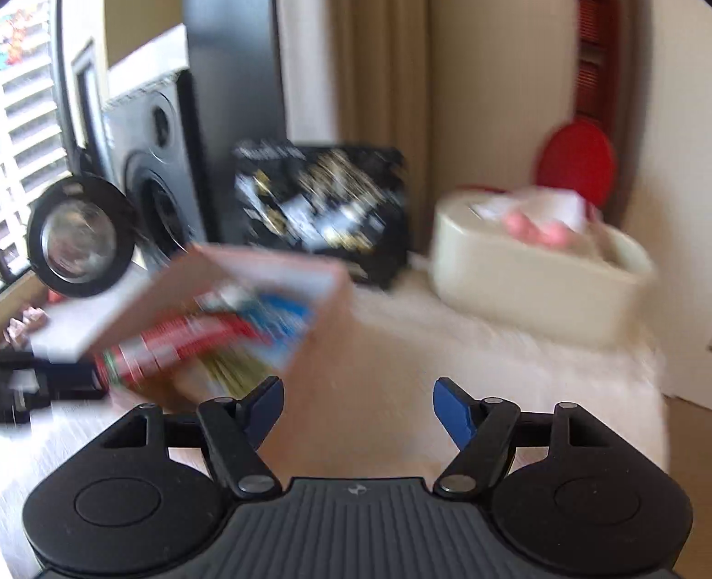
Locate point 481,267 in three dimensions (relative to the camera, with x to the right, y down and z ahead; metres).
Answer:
(0.116, -0.021, 0.302)

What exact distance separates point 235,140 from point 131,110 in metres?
0.49

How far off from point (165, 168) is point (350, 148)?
0.69 metres

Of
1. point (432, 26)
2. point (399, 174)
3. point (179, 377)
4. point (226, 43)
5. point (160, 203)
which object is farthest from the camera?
point (160, 203)

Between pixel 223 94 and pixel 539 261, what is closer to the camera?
pixel 539 261

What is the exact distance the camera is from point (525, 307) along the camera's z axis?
0.984 ft

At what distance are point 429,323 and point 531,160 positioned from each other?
493 mm

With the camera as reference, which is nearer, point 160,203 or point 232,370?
point 232,370

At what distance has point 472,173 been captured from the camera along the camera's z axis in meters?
0.68

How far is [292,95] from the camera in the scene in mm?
423

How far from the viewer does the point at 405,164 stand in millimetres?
317

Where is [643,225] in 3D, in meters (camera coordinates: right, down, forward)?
(0.704, -0.167, 0.609)

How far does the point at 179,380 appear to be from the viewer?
0.23 metres

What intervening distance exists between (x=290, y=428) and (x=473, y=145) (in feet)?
2.12

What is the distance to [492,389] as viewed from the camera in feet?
0.88

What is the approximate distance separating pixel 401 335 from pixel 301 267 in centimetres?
11.6

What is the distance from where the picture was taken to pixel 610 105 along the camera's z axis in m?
0.70

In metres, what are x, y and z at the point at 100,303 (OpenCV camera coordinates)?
(-1.229, 0.056, 1.309)

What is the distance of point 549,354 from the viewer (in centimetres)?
29.2

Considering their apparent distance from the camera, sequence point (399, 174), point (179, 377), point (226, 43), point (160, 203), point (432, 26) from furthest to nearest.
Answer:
point (160, 203) → point (432, 26) → point (226, 43) → point (399, 174) → point (179, 377)

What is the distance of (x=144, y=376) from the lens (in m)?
0.22

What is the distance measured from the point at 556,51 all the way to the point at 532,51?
0.164 feet
